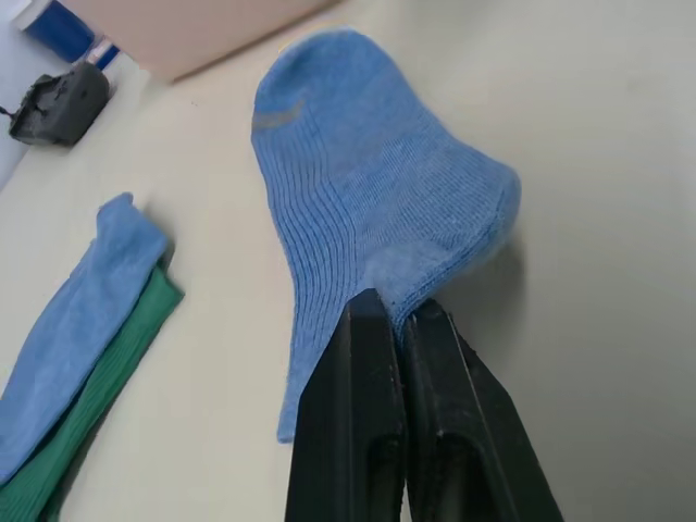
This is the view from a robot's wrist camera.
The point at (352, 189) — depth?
144 mm
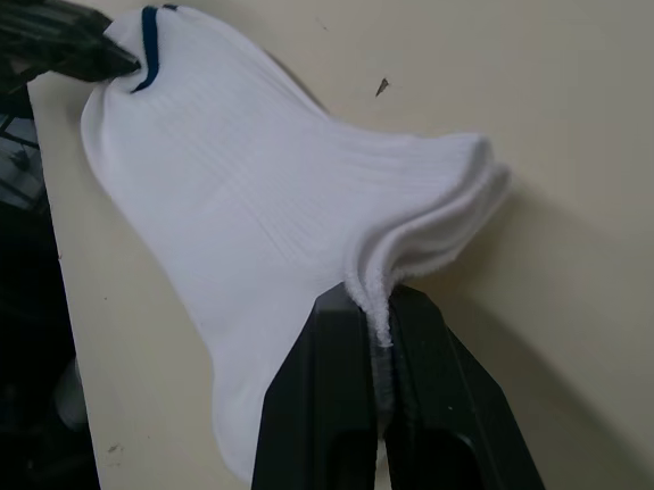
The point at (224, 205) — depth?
155 mm
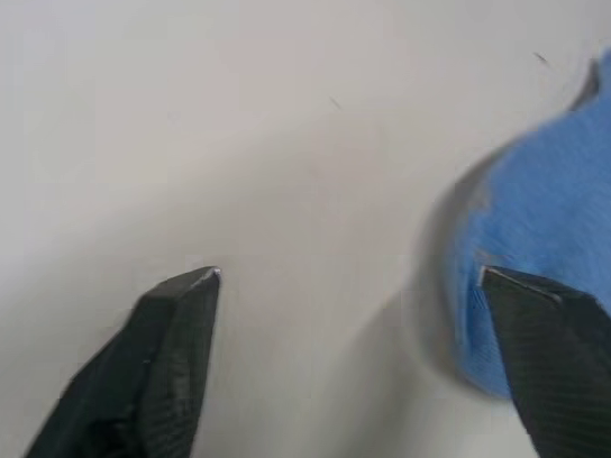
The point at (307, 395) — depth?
122 mm
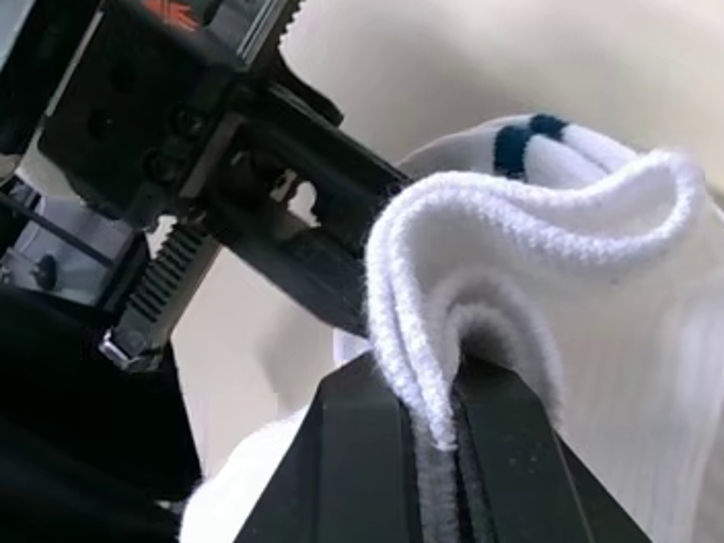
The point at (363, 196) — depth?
151 mm
